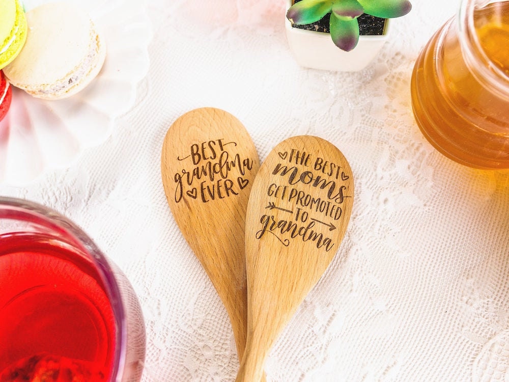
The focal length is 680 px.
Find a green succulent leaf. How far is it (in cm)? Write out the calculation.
Pixel: (344, 32)
Edge pixels: (333, 13), (352, 48)
Apparent size = √((352 − 333)² + (48 − 13)²) = 40 px
Physical size ≈ 2.1 cm
Depth = focal length × physical size ÷ apparent size = 680 × 2.1 ÷ 40 = 35.7 cm
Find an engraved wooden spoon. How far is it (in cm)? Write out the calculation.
Pixel: (214, 199)
Edge pixels: (197, 109), (240, 358)
Apparent size = √((240 − 197)² + (358 − 109)²) = 253 px
Physical size ≈ 15.0 cm
Depth = focal length × physical size ÷ apparent size = 680 × 15.0 ÷ 253 = 40.3 cm
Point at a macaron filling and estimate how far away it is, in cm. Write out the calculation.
Pixel: (74, 73)
Edge pixels: (43, 97), (101, 43)
Apparent size = √((101 − 43)² + (97 − 43)²) = 79 px
Physical size ≈ 4.6 cm
Depth = focal length × physical size ÷ apparent size = 680 × 4.6 ÷ 79 = 39.6 cm
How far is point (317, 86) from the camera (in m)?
0.42
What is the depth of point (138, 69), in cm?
40.1
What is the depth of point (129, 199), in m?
0.41
